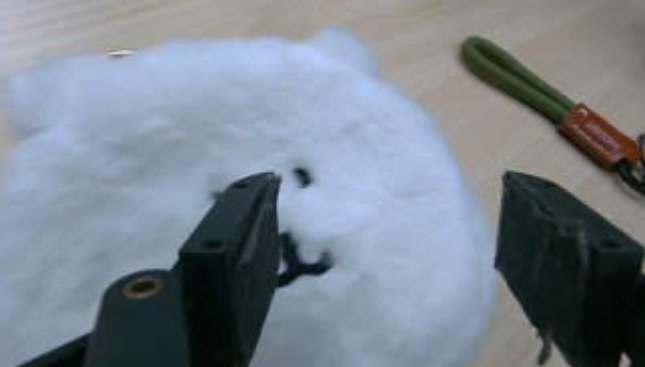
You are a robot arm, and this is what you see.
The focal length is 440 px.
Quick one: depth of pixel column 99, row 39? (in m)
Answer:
Roughly 0.193 m.
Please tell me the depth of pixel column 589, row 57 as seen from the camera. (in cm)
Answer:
About 26.6 cm from the camera.
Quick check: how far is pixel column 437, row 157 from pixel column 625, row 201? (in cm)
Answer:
Close to 11.8 cm.
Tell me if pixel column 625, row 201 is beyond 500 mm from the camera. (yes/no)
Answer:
No.
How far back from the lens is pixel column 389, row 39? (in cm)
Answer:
Its depth is about 23.3 cm.
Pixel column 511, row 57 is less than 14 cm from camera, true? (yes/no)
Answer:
No.
